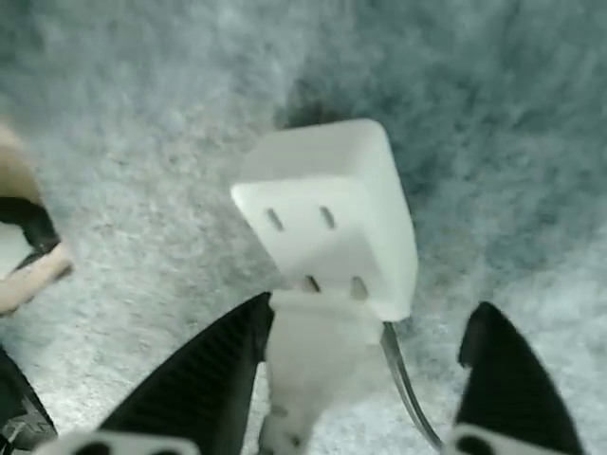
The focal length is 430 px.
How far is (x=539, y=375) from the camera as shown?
8.7cm

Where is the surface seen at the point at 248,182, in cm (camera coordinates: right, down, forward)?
(-1.3, -0.9, 8.6)

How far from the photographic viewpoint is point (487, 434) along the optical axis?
0.072 meters

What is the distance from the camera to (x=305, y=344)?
100 mm

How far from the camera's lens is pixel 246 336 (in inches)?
4.14

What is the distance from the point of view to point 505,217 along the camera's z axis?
10.6 cm

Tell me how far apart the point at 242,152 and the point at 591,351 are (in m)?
0.121

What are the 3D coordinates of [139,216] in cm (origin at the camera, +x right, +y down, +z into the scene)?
(-4.9, -0.3, 12.1)

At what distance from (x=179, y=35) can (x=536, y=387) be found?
0.101m

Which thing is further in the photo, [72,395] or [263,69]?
[72,395]

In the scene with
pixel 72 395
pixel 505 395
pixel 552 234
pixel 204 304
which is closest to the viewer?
pixel 505 395

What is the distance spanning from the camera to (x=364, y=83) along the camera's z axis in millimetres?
90

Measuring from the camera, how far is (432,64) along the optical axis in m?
0.086

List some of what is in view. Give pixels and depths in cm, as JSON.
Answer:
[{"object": "white plug", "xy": [313, 352], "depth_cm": 9.8}]

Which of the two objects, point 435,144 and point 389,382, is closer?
point 435,144

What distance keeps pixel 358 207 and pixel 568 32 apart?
5.1 cm

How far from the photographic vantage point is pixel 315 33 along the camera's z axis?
0.085 m

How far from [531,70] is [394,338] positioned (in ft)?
0.294
